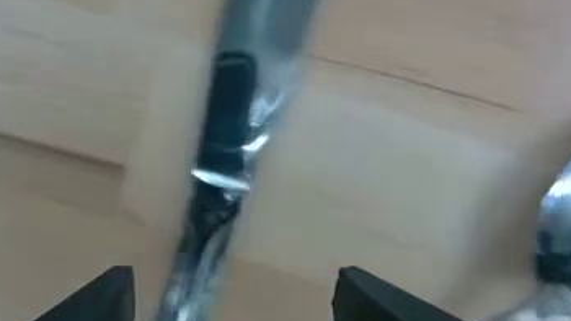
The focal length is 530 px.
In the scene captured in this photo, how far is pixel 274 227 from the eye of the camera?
0.130 metres

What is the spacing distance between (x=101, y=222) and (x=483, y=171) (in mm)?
93

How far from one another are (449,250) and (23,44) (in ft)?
0.372

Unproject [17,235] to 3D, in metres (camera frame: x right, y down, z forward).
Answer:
(-0.064, 0.018, 0.118)

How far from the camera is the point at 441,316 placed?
0.282ft

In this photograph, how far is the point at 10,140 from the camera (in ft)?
0.380

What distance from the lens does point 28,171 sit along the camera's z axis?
0.117 m

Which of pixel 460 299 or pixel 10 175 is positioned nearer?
pixel 10 175

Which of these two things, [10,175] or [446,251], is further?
[446,251]

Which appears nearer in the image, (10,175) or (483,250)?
(10,175)

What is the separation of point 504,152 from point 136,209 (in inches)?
3.54

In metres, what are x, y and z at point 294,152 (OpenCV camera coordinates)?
(0.002, -0.002, 0.129)

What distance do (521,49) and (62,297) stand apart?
0.407 ft

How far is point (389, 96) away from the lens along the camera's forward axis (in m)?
0.132

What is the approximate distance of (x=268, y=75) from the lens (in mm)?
125

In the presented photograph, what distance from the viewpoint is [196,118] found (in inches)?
4.86

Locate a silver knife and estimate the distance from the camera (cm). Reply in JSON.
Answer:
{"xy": [230, 173], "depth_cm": 12.6}

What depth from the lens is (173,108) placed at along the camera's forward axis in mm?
122
